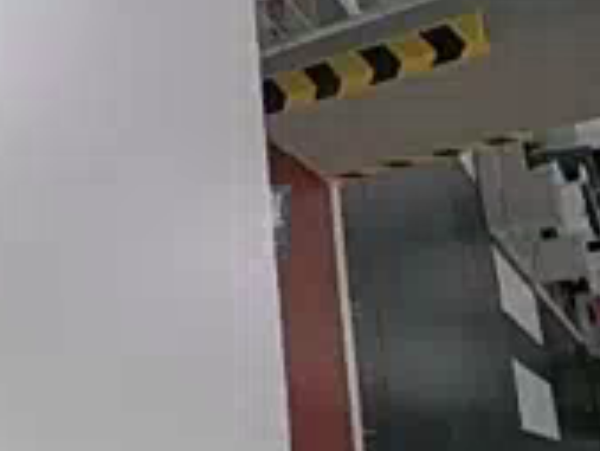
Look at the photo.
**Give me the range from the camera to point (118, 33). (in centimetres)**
approximately 49.1 centimetres

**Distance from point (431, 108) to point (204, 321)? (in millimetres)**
approximately 2291 millimetres

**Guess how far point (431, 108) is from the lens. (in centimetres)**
approximately 271.0 centimetres

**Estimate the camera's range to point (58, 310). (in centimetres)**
approximately 38.3 centimetres

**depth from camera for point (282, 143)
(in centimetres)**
approximately 287.4 centimetres

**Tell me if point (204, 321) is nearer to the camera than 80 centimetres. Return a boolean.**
true

